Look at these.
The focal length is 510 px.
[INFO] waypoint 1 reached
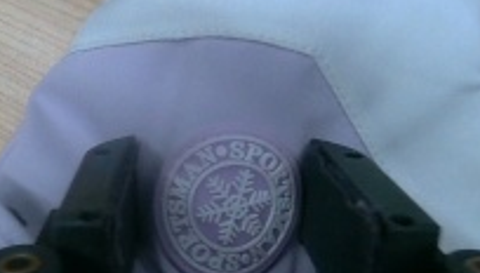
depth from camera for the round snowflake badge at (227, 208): around 9.5 centimetres
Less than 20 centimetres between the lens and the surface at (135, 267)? yes
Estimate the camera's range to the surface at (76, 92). around 11.0 centimetres
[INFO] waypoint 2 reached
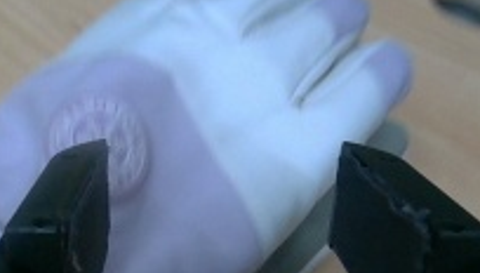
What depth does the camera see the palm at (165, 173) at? around 12.5 centimetres
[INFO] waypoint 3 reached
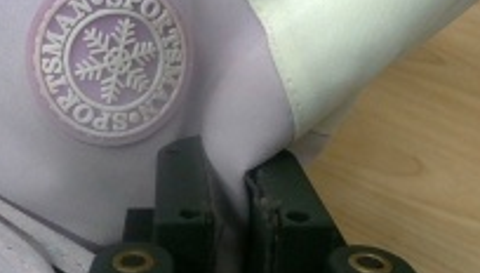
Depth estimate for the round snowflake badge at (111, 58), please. around 8.7 centimetres
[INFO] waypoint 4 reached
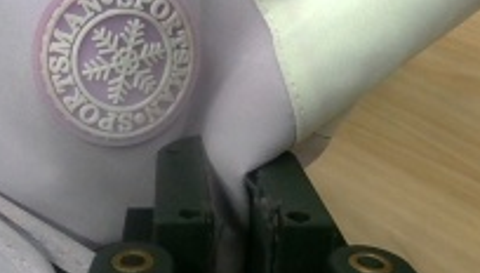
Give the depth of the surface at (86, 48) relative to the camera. around 8.7 centimetres
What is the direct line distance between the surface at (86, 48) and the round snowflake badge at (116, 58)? around 0.6 centimetres
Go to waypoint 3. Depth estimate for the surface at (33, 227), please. around 8.2 centimetres
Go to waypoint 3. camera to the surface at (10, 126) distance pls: around 8.6 centimetres
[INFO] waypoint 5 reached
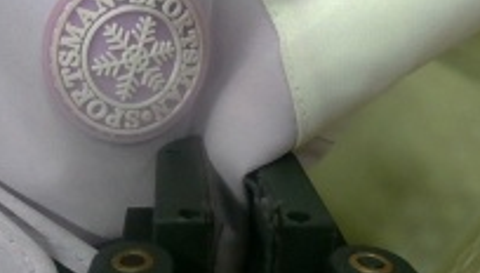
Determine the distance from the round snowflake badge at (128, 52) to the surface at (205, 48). around 1.4 centimetres
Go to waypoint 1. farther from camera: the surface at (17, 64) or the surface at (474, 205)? the surface at (17, 64)
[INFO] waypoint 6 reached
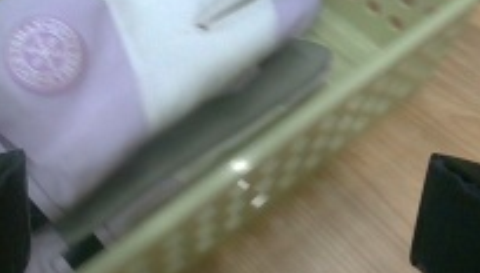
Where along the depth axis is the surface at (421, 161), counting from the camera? around 25.4 centimetres
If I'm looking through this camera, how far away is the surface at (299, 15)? around 22.1 centimetres
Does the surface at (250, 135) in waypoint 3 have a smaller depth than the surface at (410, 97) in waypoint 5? yes
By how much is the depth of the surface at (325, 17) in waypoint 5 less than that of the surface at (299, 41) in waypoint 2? 8.0 centimetres
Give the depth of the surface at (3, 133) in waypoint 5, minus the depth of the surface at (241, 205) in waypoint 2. -3.3 centimetres
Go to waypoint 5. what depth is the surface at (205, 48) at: around 9.4 centimetres
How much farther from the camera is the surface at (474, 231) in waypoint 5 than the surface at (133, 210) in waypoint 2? 8.3 centimetres
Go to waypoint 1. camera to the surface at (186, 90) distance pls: around 11.3 centimetres
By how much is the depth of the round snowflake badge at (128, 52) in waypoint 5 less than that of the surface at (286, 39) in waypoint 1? 3.4 centimetres
